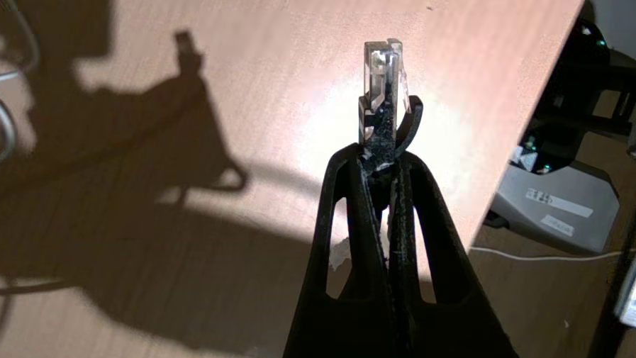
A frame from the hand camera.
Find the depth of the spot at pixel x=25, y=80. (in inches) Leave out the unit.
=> 12.2
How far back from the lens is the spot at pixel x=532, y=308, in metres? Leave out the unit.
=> 1.198
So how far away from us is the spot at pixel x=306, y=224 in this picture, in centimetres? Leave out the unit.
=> 35.1
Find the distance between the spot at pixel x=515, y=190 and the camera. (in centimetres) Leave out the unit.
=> 88.6
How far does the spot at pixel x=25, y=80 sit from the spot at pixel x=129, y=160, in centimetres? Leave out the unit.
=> 8.2
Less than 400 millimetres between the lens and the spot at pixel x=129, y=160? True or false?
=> true
